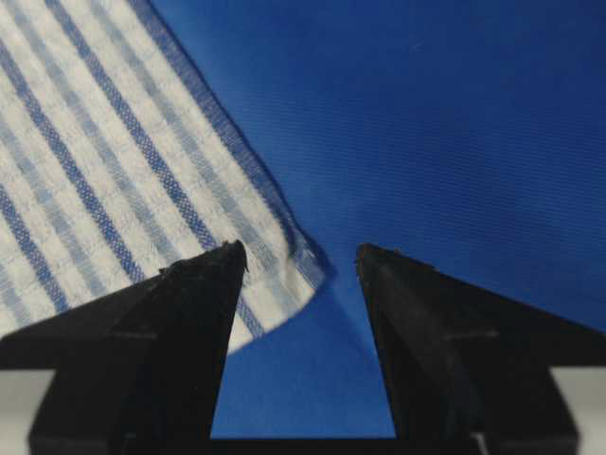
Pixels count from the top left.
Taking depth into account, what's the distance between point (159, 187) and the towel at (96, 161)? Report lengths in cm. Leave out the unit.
2.5
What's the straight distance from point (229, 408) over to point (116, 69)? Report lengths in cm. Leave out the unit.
12.9
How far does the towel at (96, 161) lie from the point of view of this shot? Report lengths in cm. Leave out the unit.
22.2
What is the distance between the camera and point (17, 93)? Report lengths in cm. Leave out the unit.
22.7
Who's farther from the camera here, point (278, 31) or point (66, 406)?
point (278, 31)
